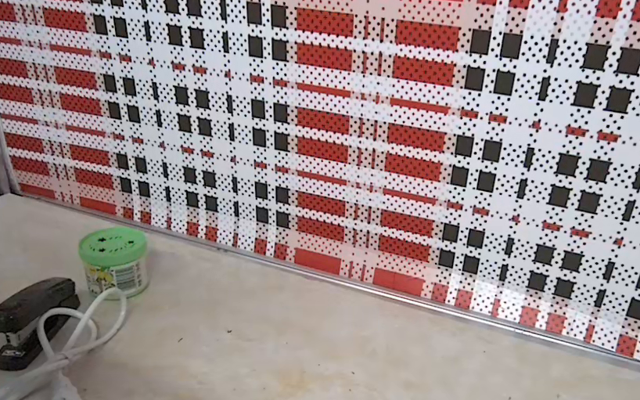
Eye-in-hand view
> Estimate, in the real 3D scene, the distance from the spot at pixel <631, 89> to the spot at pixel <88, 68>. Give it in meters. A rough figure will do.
approx. 0.66 m
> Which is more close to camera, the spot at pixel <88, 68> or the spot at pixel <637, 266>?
the spot at pixel <637, 266>
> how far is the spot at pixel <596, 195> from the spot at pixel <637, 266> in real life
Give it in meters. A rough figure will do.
approx. 0.09 m
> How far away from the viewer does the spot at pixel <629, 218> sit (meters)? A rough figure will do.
approx. 0.53 m
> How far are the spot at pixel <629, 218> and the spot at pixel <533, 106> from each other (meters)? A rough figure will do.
approx. 0.15 m
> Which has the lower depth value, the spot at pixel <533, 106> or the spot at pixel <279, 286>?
the spot at pixel <533, 106>
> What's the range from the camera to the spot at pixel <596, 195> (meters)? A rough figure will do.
approx. 0.54 m
